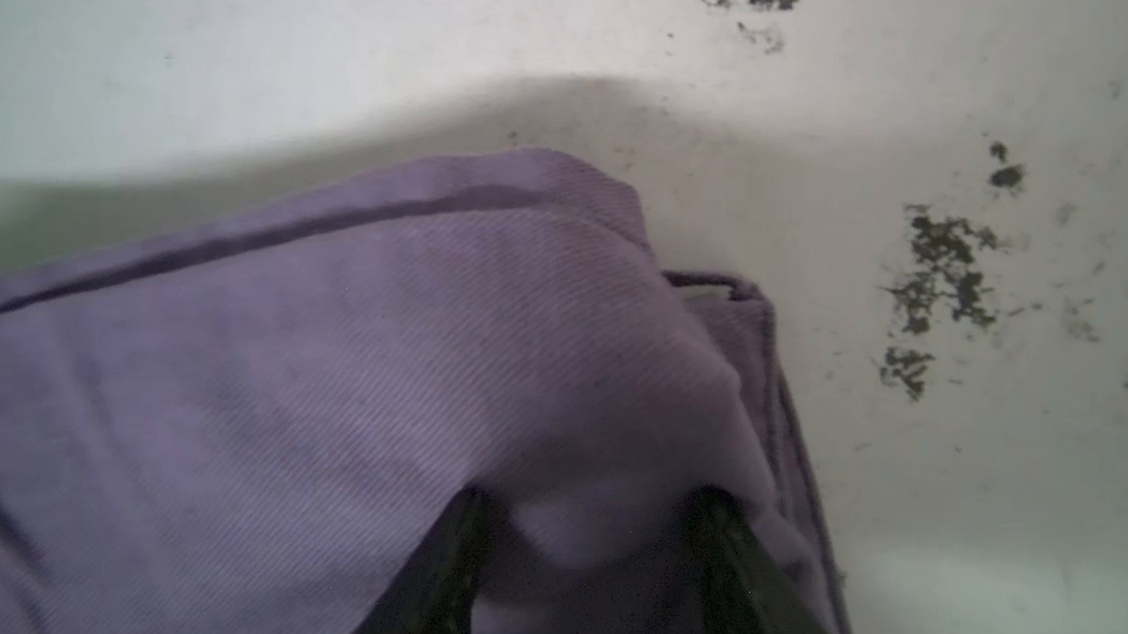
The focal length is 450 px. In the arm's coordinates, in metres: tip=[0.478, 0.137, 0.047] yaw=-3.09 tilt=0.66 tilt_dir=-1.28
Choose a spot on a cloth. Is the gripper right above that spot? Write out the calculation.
Cloth: at (233, 397)
Going straight down, the gripper lands at: (612, 471)
Offset right in the picture ≈ -0.079 m
Offset up in the picture ≈ 0.020 m
Picture right, in the arm's axes = (cos(yaw), sin(yaw)) = (cos(-3.09), sin(-3.09)) = (-0.999, -0.052)
Picture up, in the arm's axes = (-sin(yaw), cos(yaw)) = (0.052, -0.999)
Move = offset right × picture right + offset up × picture up = -0.079 × (-0.999, -0.052) + 0.020 × (0.052, -0.999) = (0.080, -0.016) m
New position = tip + move = (0.478, 0.137) + (0.080, -0.016) = (0.558, 0.121) m
Distance to move = √(0.080² + (-0.016)²) = 0.082 m
Lined up (within 0.02 m)? 0.082 ≥ 0.02, so no
